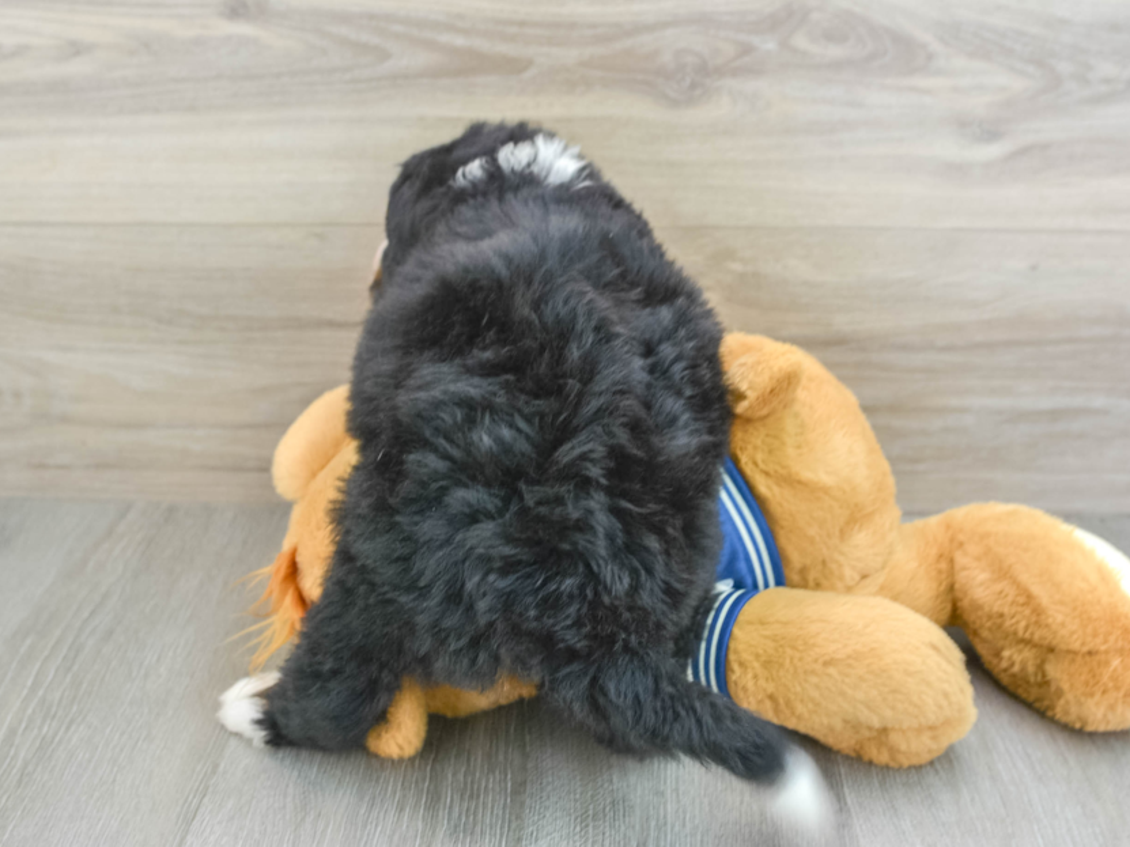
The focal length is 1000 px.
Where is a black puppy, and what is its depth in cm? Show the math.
Pixel: (525, 468)
Edge pixels: (520, 675), (536, 131)
Size in pixels = sqrt((536 - 520)^2 + (675 - 131)^2) = 544 px
Physical size ≈ 24.2 cm
Distance from the camera = focal length * physical size / size in pixels = 1000 * 24.2 / 544 = 44.5 cm
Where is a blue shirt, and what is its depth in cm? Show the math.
Pixel: (736, 575)
Edge pixels: (714, 687), (739, 469)
Size in pixels = sqrt((739 - 714)^2 + (687 - 469)^2) = 219 px
Physical size ≈ 12.0 cm
Distance from the camera = focal length * physical size / size in pixels = 1000 * 12.0 / 219 = 54.8 cm
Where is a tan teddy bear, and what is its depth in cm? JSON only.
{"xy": [839, 585], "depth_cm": 56.2}
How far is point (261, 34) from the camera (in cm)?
66.4
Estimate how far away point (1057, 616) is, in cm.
55.4
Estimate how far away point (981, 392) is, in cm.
73.6
